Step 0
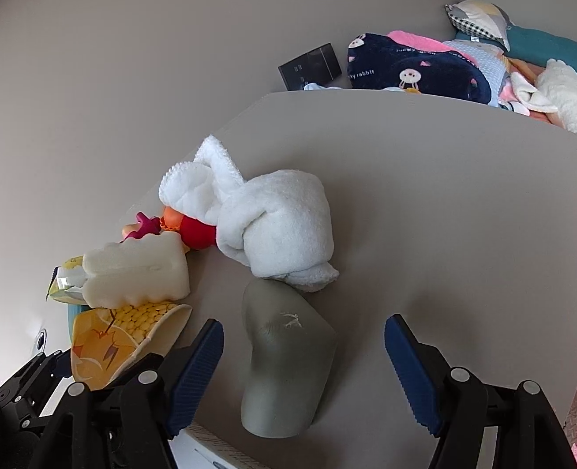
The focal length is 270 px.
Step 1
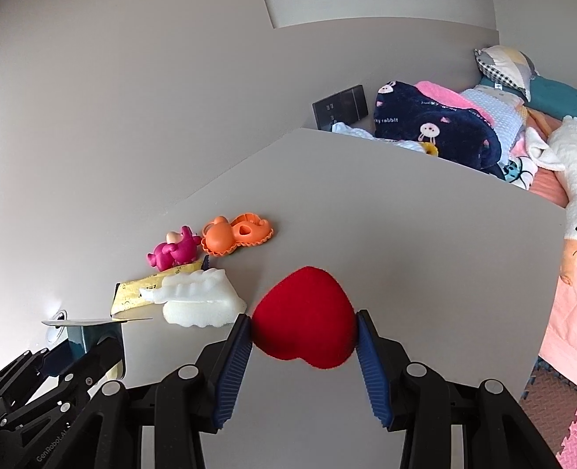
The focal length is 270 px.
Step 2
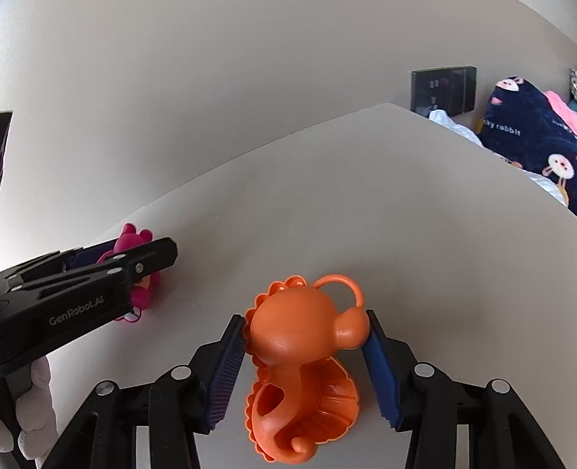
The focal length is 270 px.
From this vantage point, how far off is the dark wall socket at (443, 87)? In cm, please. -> 30.4 centimetres
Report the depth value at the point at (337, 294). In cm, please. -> 13.9 centimetres
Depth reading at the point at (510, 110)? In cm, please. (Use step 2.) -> 27.2 centimetres
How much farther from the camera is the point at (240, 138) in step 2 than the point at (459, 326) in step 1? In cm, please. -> 8.3 centimetres
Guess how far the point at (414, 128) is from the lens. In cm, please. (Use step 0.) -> 22.6 centimetres
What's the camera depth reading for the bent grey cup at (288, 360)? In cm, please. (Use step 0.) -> 9.6 centimetres
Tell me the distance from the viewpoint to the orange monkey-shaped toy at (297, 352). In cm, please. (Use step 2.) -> 8.9 centimetres
